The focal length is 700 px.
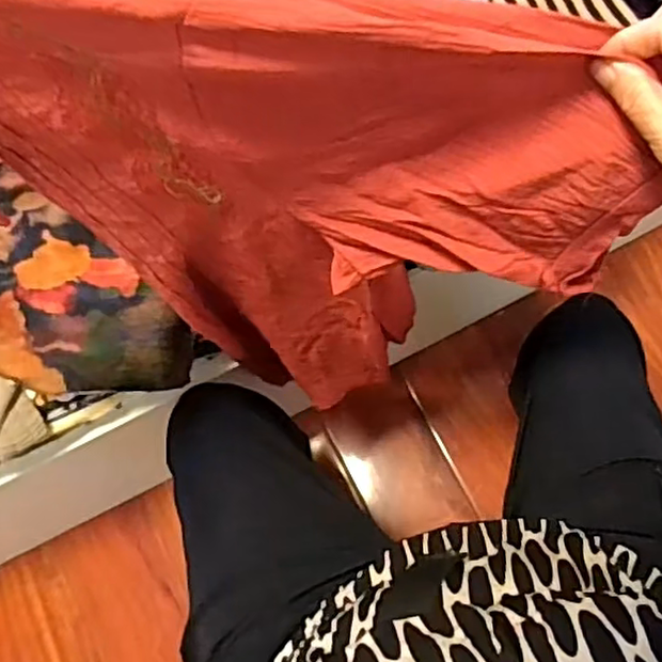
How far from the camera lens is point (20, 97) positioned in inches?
12.77

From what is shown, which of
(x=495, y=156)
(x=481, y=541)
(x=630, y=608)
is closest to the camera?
(x=630, y=608)

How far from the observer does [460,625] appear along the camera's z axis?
0.332m

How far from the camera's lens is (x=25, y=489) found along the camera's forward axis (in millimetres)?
1111

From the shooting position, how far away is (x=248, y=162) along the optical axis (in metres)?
0.389

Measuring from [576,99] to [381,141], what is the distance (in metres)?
0.105

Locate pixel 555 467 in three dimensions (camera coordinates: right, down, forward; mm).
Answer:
(210, 126, 627)

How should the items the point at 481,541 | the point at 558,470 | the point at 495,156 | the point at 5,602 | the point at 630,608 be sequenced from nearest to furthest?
the point at 630,608 → the point at 495,156 → the point at 481,541 → the point at 558,470 → the point at 5,602

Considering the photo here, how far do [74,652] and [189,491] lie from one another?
0.558 meters

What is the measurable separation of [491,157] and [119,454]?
2.971 feet

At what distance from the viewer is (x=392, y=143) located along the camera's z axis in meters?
0.391

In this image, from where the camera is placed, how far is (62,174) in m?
0.379

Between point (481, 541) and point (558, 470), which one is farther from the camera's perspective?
point (558, 470)

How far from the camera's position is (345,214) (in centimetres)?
43.3

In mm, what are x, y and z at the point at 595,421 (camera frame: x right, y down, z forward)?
(247, 84, 625)

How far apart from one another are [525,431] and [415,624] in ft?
1.124

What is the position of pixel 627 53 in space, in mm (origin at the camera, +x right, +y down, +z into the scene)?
(144, -132, 327)

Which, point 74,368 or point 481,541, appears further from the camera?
point 74,368

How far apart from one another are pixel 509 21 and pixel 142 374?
0.474 metres

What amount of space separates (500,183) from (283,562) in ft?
1.147

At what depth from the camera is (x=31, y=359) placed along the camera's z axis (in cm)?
67.9

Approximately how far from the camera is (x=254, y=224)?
0.460 m
